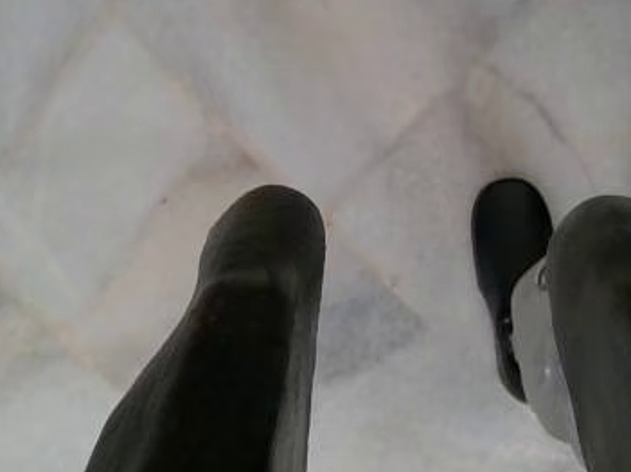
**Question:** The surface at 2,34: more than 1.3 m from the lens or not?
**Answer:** No.

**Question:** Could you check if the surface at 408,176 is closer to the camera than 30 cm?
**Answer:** No.

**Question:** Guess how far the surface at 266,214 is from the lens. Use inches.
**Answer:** 3.8

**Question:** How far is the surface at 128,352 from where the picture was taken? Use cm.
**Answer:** 69.6

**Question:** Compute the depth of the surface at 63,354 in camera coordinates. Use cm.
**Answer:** 70.7

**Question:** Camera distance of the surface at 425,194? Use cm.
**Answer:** 63.4

